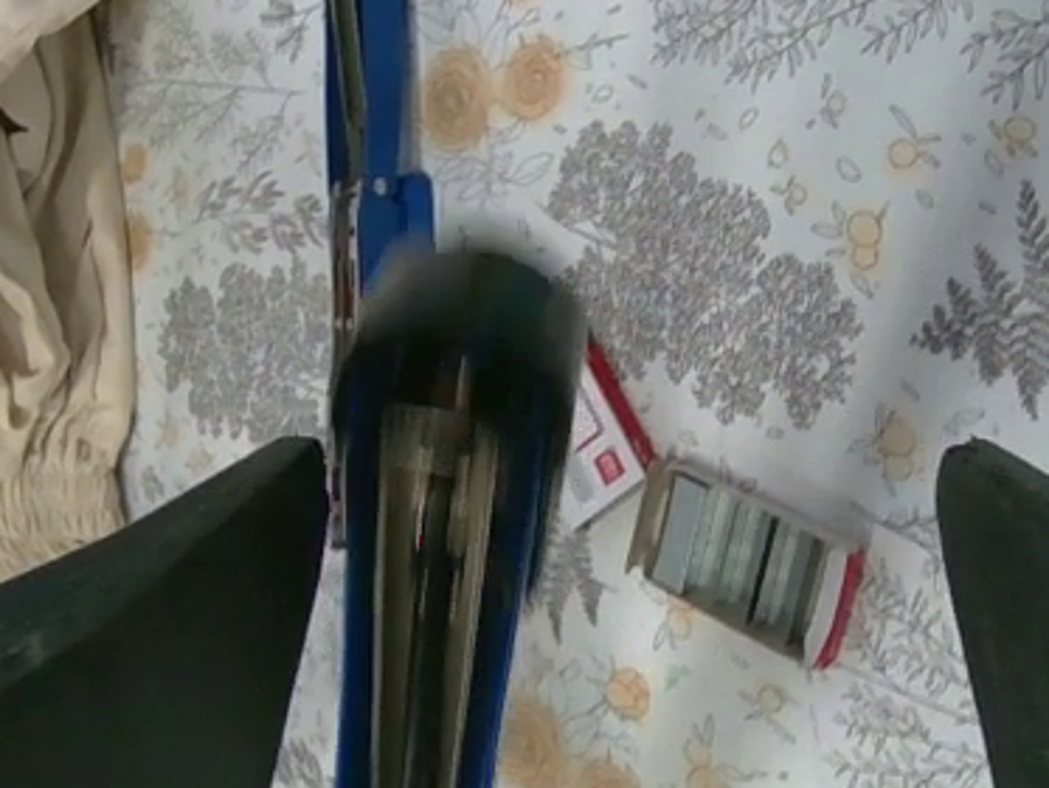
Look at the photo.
What gripper opening do I need for the staples?
43 mm

If I'm looking through this camera, how far away is the staples?
373 mm

